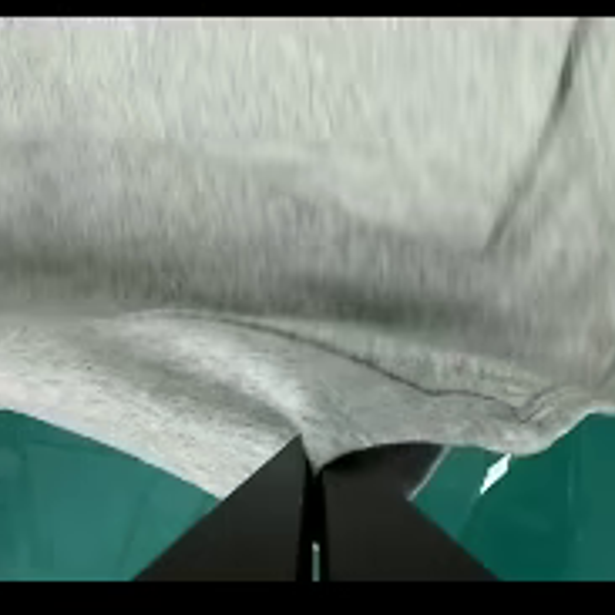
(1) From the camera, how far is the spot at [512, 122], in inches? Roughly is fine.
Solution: The spot at [512, 122] sits about 10 in away.
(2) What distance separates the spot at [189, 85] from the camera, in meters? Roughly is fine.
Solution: Roughly 0.26 m.
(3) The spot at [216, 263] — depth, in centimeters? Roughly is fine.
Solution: Somewhere near 27 cm.
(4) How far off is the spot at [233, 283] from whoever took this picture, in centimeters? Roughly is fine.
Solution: The spot at [233, 283] sits about 27 cm away.
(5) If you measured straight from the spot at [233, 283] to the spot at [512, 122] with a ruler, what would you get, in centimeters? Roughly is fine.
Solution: That's roughly 11 cm.
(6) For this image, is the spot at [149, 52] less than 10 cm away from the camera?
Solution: No.
